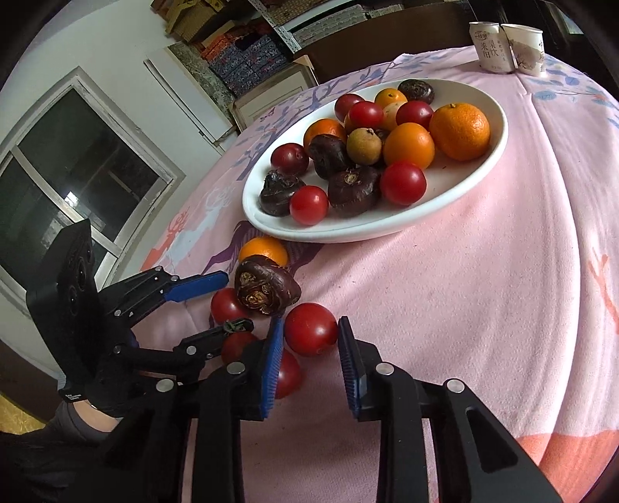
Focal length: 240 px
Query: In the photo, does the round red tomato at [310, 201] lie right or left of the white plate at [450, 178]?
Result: left
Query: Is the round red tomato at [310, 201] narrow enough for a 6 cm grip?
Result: yep
